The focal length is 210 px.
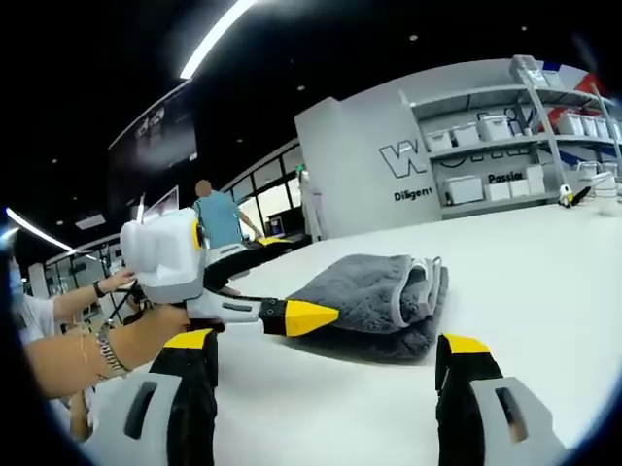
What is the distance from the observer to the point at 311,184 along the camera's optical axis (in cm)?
299.3

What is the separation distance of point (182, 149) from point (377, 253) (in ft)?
2.278

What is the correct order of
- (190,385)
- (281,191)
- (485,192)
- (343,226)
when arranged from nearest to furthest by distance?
(190,385) < (485,192) < (343,226) < (281,191)

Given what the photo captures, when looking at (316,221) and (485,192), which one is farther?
(316,221)

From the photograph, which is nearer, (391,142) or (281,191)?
(391,142)

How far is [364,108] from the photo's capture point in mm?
2408

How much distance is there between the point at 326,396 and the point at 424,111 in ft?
8.153

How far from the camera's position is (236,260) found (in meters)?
0.224

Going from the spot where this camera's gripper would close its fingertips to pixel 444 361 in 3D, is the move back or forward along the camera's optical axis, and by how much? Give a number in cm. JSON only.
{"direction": "back", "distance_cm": 5.1}

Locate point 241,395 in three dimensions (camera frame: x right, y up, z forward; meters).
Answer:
(-0.080, -0.151, 0.149)

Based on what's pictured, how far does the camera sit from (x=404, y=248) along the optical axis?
574mm

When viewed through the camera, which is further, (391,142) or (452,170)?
(391,142)

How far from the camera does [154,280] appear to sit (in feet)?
0.396

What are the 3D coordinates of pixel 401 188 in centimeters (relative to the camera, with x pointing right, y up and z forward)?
(101.4, 69.5, 246.7)

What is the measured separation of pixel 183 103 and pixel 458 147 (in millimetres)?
2123

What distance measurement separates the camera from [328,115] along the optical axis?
8.564 ft

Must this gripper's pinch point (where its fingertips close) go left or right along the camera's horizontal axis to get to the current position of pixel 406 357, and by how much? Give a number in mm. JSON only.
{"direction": "right", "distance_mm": 64}

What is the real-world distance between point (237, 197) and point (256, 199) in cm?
78.6

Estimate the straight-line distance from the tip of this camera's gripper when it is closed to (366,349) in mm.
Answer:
83

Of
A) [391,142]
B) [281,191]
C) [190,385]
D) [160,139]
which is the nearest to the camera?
[190,385]

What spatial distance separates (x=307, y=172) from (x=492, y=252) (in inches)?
115.51

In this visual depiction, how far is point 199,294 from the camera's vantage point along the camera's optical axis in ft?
0.486

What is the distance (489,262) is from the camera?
28.4 centimetres

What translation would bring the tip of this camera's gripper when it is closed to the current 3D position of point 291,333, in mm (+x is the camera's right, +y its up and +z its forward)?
(-38, -19, 28)

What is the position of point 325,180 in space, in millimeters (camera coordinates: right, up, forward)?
(26, 911, 2908)

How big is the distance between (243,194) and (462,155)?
15.856ft

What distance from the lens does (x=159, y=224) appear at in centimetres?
12.4
